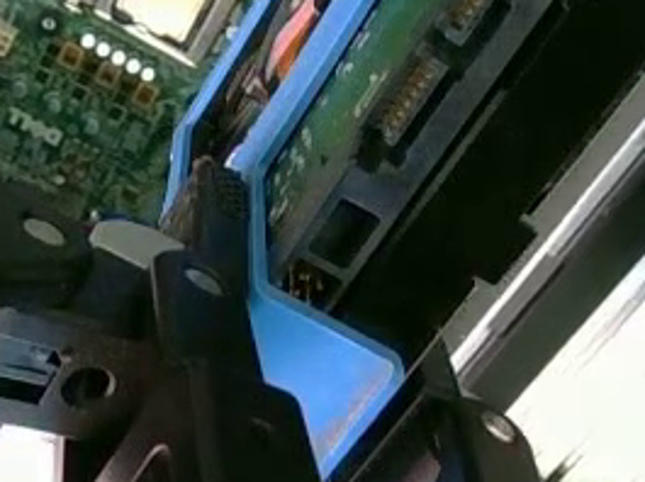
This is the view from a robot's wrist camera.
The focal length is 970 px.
In the actual world, the spot at (310, 298) is how far from the spot at (641, 376)?
Answer:
44.4 centimeters
what is distance of the spot at (604, 405) to the camera
Answer:
55.4 centimeters
Which sits further from the lens, the spot at (641, 376) or the spot at (400, 361)?
Answer:
The spot at (641, 376)
So is the spot at (587, 122) further from the camera than 6.9 centimeters, would you say?
Answer:
Yes
